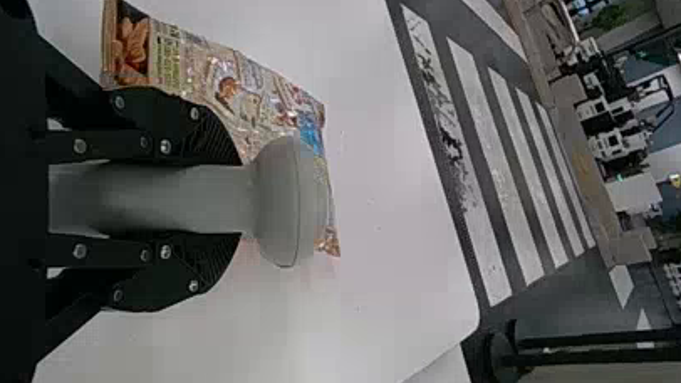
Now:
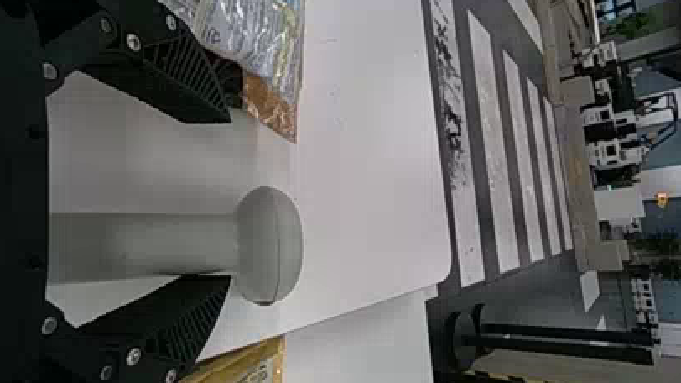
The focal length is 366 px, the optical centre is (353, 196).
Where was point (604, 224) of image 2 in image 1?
[622, 214]
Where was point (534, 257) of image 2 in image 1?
[557, 262]
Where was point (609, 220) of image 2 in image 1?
[627, 210]
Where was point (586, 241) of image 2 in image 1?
[607, 235]
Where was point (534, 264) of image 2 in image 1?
[558, 269]
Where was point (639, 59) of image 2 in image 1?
[622, 50]
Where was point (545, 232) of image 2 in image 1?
[564, 235]
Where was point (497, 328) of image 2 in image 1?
[534, 343]
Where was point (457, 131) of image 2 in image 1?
[458, 155]
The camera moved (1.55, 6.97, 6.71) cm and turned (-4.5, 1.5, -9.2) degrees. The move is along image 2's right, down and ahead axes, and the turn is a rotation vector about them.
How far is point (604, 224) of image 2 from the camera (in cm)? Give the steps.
In image 1: (622, 214)
Lens distortion: small
With the camera's turn undone = (622, 214) rotated by (4.5, -1.5, 9.2) degrees = (602, 226)
Disparity in x = 602 - 604 = -2 px, too small to triangulate
Depth: about 767.9 cm
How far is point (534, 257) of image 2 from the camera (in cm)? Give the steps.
In image 1: (557, 262)
Lens distortion: small
With the camera's turn undone = (557, 262) rotated by (4.5, -1.5, 9.2) degrees = (531, 262)
Disparity in y = 262 - 257 = 5 px, too small to triangulate
Depth: about 365.9 cm
